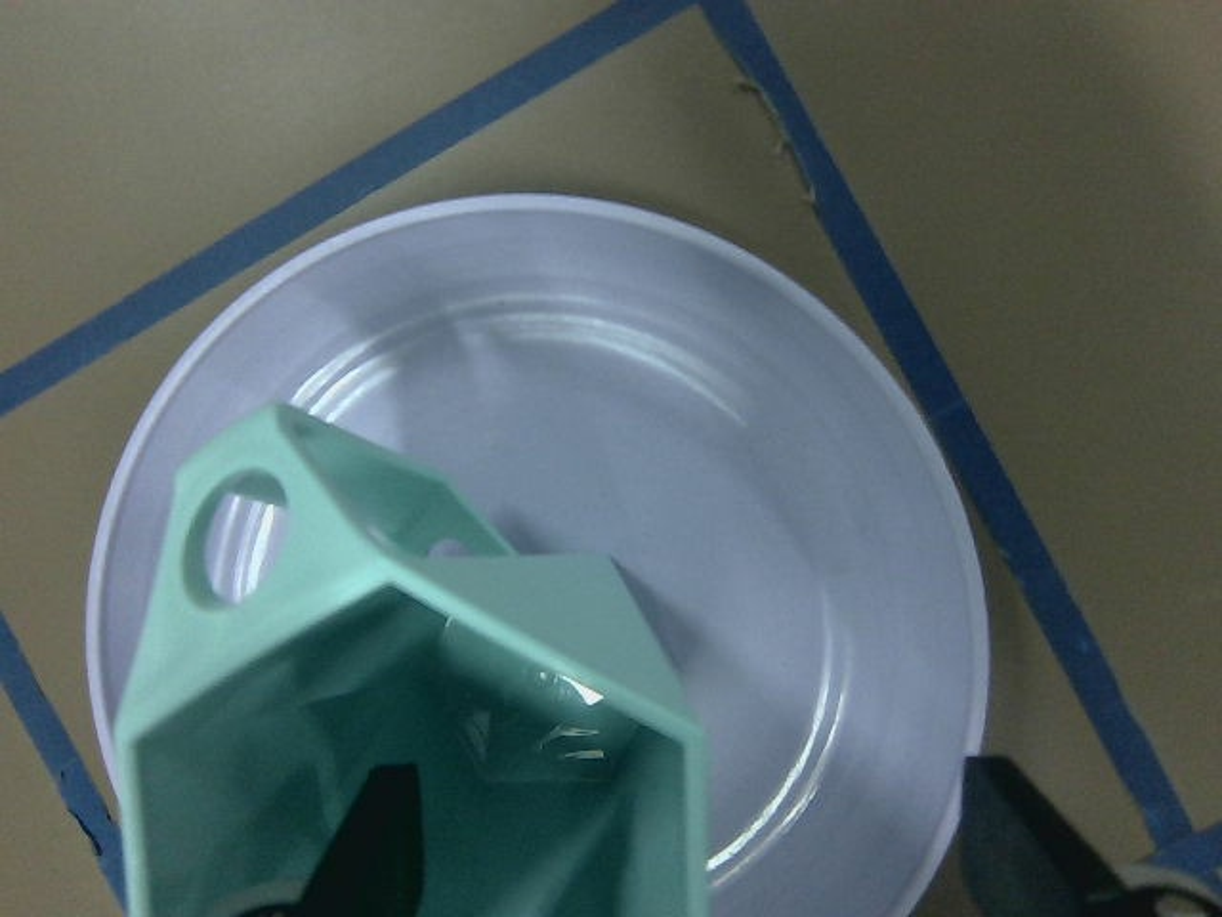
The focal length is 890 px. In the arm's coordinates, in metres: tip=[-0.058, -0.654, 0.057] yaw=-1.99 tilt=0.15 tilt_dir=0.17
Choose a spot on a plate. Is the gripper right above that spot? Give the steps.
Plate: at (764, 423)
Spot straight below the gripper: (684, 779)
Error right in the image ≈ 0.019 m
Error up in the image ≈ 0.065 m
Image right, in the arm's axes = (cos(yaw), sin(yaw)) = (cos(-1.99), sin(-1.99)) = (-0.407, -0.913)
Image up, in the arm's axes = (-sin(yaw), cos(yaw)) = (0.913, -0.407)
Move = error right × image right + error up × image up = 0.019 × (-0.407, -0.913) + 0.065 × (0.913, -0.407) = (0.052, -0.044) m
Goal = tip + move = (-0.058, -0.654) + (0.052, -0.044) = (-0.006, -0.698) m
Length of the move = √(0.052² + (-0.044)²) = 0.068 m
Lined up (within 0.02 m)? 0.068 ≥ 0.02, so no
